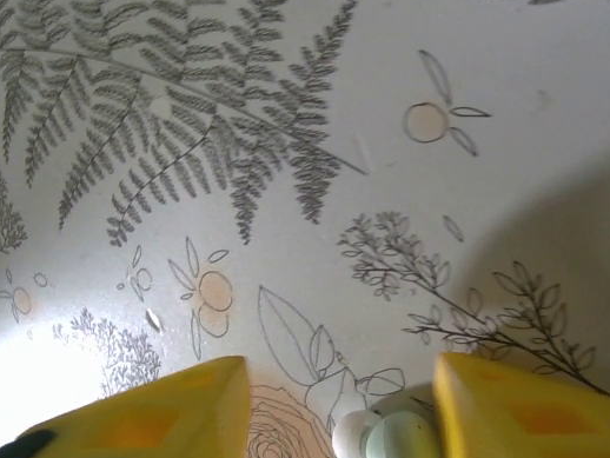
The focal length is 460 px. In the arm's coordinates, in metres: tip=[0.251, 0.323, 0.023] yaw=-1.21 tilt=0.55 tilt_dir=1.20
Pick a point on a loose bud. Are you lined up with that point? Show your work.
Loose bud: at (391, 446)
Going straight down, the gripper lands at: (361, 358)
Error right in the image ≈ 0.009 m
Error up in the image ≈ -0.015 m
Image right, in the arm's axes = (cos(yaw), sin(yaw)) = (cos(-1.21), sin(-1.21)) = (0.353, -0.936)
Image up, in the arm's axes = (-sin(yaw), cos(yaw)) = (0.936, 0.353)
Move = error right · image right + error up · image up = 0.009 · (0.353, -0.936) + (-0.015) · (0.936, 0.353) = (-0.011, -0.014) m
Target = tip + move = (0.251, 0.323) + (-0.011, -0.014) = (0.240, 0.309) m
Distance to move = √((-0.011)² + (-0.014)²) = 0.018 m
Lined up (within 0.02 m)? 0.018 < 0.02, so yes
